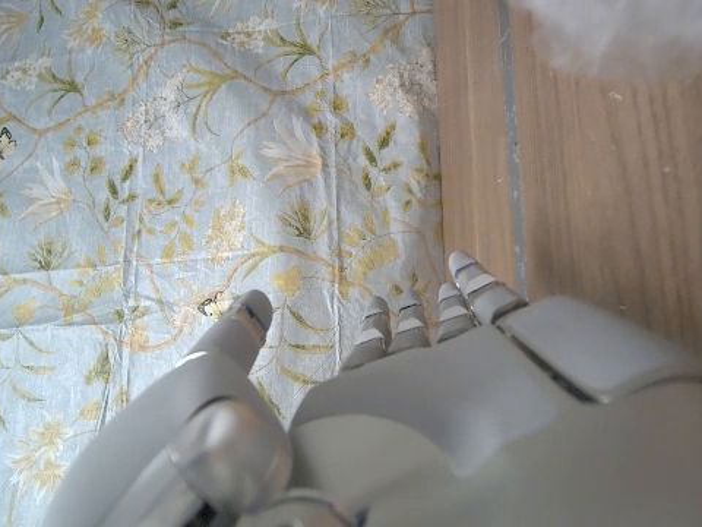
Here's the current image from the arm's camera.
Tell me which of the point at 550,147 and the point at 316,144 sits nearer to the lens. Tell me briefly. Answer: The point at 550,147 is in front.
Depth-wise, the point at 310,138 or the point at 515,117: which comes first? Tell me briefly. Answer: Closer: the point at 515,117
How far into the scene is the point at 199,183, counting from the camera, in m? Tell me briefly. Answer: I'd say 0.522 metres.
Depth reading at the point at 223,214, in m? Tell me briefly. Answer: 0.502 metres.
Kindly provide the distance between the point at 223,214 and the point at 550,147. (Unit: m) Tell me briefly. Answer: It's about 0.440 metres.
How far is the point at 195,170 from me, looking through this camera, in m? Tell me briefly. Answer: The camera is 0.528 metres from the point at 195,170.
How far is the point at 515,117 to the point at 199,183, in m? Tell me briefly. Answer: I'd say 0.458 metres.
